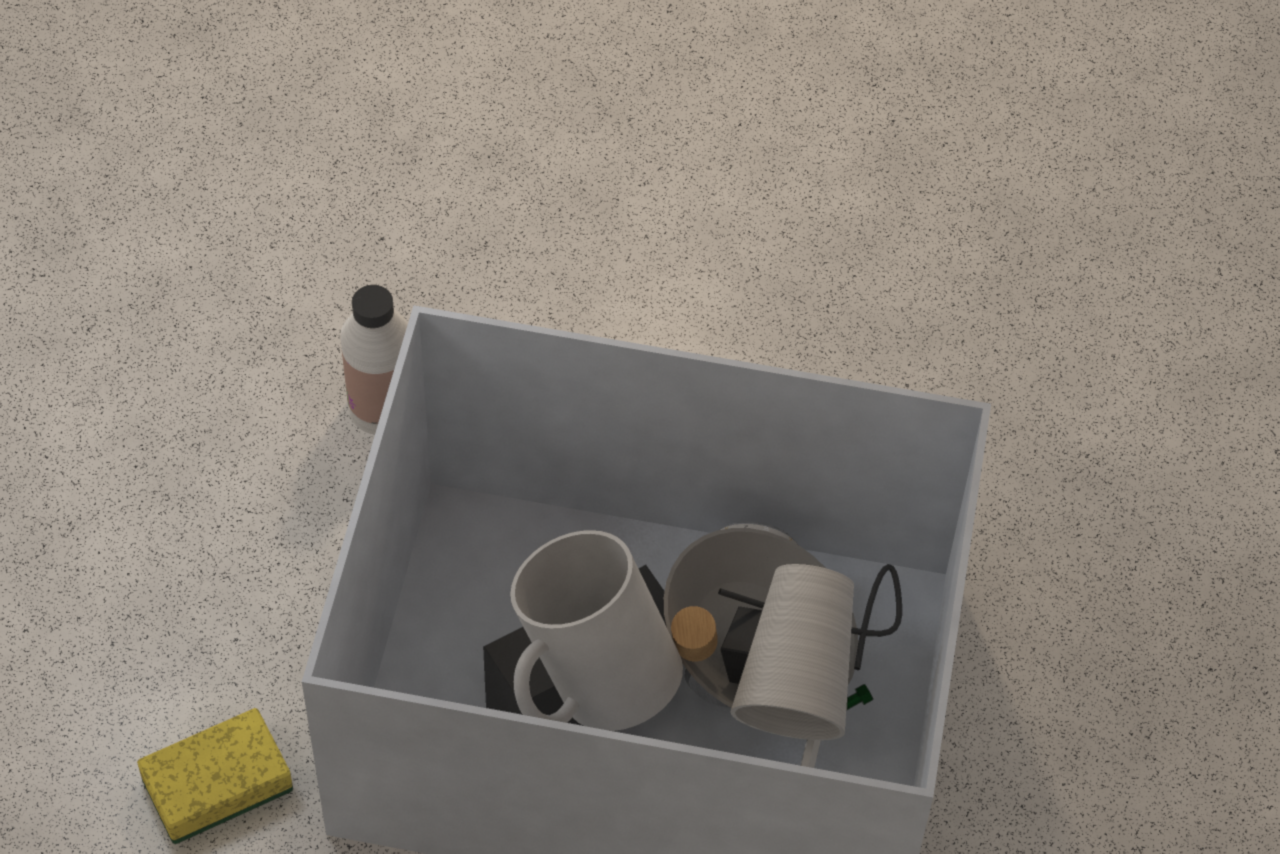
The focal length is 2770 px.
The distance between the lens and the sponge located at x=215, y=775 is 6.3 feet.
From the lens, the bottle located at x=370, y=353 is about 6.6 feet away.
For the mug located at x=598, y=650 versus the spot at x=491, y=308, the deeper object is the spot at x=491, y=308.
Seen from the camera, the spot at x=623, y=581 lies at a depth of 6.1 feet.
A straight line from the spot at x=823, y=518 to the bottle located at x=370, y=353 would be 1.2 feet long.
From where the picture was taken, the spot at x=823, y=518 is about 6.6 feet away.
The spot at x=939, y=541 sits 6.6 feet from the camera.
